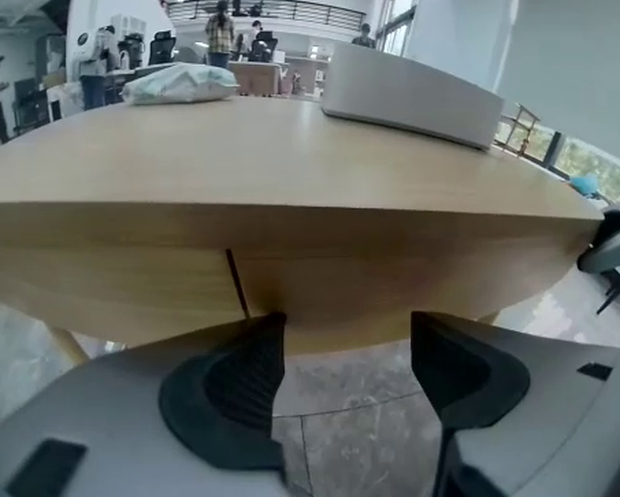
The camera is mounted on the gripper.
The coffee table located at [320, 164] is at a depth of 8.0 cm.
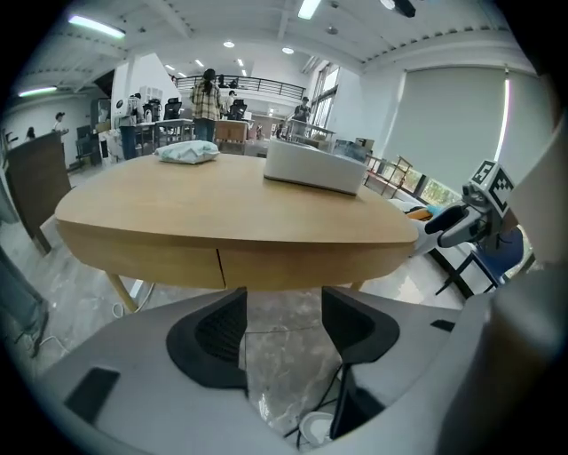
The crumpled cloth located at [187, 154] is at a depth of 28.1 cm.
